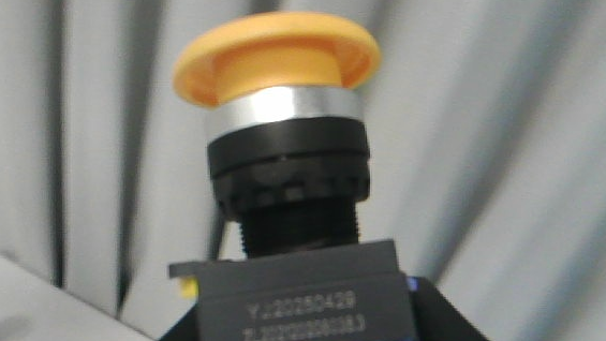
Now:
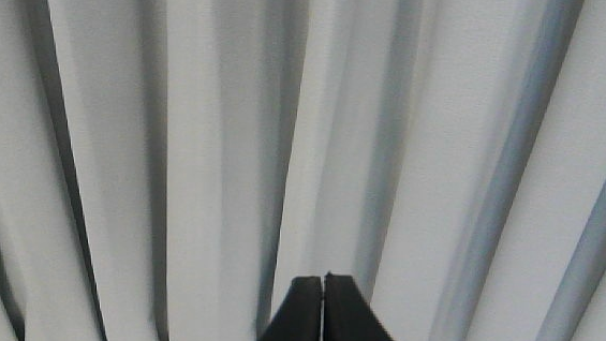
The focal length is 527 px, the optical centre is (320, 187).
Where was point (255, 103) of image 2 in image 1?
[474, 129]
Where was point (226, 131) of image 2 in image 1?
[430, 152]
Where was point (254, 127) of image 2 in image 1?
[461, 156]
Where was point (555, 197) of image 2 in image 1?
out of view
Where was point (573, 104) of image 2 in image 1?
out of view
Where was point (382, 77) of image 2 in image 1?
out of view
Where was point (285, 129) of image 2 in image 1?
[494, 169]
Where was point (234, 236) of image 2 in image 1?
hidden
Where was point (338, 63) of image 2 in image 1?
out of view
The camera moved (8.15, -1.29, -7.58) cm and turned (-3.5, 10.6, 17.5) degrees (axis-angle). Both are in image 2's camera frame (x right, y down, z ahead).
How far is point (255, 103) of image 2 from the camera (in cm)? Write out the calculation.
Same point in image 1: (474, 129)
Lens distortion: small
Corrected for the turn = (474, 129) rotated by (3.5, -10.6, -17.5) degrees = (346, 71)
Parallax in x = 346 - 255 = 91 px
Pixels from centre = 346 - 320 = 26 px
Depth = (focal length * move right - pixels from centre * move ahead) / parallax = (527 * 8.15 - 26 * (-7.58)) / 91 = (4295.05 - (-197.08)) / 91 = 4492.13 / 91 = 49.4 cm
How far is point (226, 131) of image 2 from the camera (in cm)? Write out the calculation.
Same point in image 1: (430, 152)
Lens distortion: small
Corrected for the turn = (430, 152) rotated by (3.5, -10.6, -17.5) degrees = (313, 104)
Parallax in x = 313 - 226 = 87 px
Pixels from centre = 313 - 320 = -7 px
Depth = (focal length * move right - pixels from centre * move ahead) / parallax = (527 * 8.15 - (-7) * (-7.58)) / 87 = (4295.05 - 53.06) / 87 = 4241.99 / 87 = 48.8 cm
